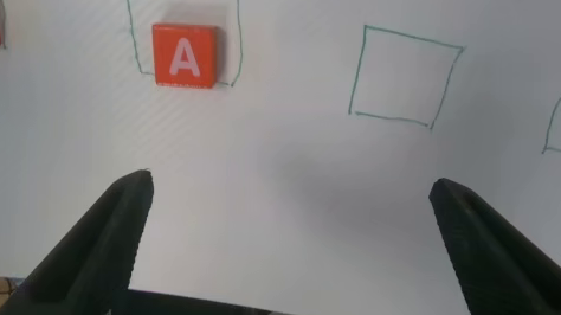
After turning the image a quarter turn clockwise, would the block at (184, 42) sit above or below the square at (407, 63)?

above

Does hugging the left side of the frame give more or less clearance from the square than hugging the right side?

more

